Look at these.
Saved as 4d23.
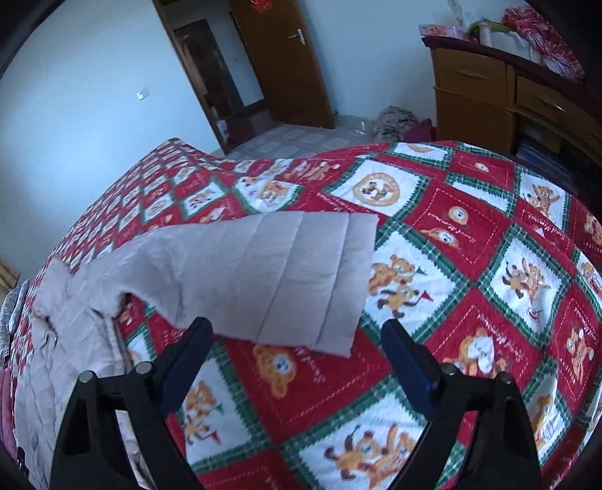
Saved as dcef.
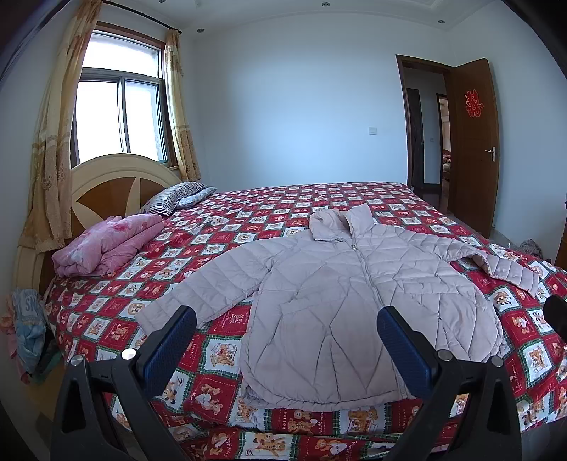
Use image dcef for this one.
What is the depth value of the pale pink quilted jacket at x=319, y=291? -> 429 mm
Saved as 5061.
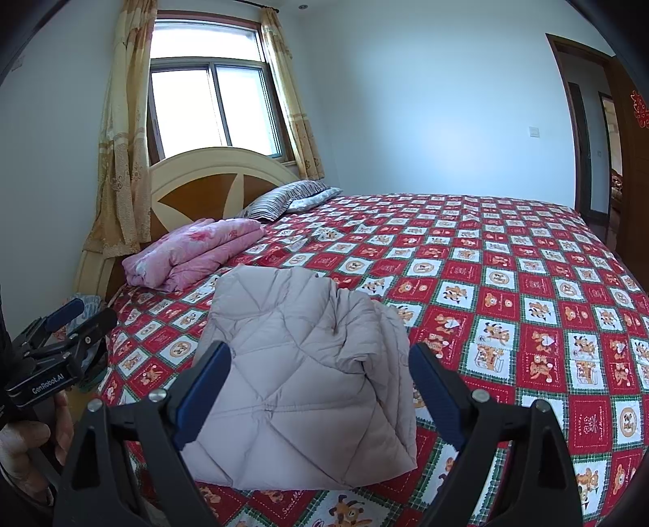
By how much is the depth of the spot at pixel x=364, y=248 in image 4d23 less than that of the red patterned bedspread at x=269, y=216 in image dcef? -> 830 mm
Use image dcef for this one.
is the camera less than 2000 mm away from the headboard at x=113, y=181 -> Yep
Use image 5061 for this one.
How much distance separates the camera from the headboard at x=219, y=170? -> 1364 mm
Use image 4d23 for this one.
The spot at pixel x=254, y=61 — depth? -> 1830 mm
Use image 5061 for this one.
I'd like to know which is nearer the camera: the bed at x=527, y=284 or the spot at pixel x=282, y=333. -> The spot at pixel x=282, y=333
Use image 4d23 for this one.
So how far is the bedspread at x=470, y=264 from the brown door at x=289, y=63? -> 2249 mm
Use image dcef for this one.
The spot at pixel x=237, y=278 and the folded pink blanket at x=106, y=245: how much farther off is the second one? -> 119 mm
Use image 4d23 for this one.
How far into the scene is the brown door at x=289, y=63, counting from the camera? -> 1548 mm
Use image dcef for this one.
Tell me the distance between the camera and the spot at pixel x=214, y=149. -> 2456 mm
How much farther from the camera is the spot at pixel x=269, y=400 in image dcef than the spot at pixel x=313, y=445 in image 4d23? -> 142 mm
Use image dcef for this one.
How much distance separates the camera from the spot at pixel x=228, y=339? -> 387 mm
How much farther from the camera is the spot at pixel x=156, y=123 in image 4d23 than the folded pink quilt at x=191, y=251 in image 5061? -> 788 mm
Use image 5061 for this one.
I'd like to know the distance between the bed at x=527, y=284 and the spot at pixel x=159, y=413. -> 629 mm
